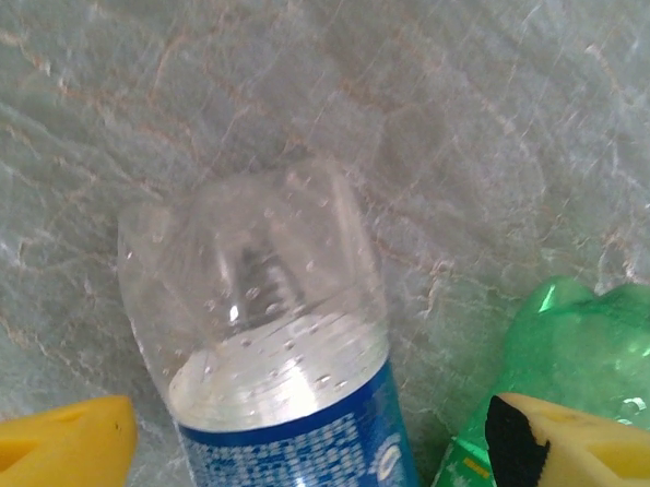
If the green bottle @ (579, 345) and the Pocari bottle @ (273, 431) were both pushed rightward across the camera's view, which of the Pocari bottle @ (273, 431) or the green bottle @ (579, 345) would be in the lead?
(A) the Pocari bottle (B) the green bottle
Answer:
B
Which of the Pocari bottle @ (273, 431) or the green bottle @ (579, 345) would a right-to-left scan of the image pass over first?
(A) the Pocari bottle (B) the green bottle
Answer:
B
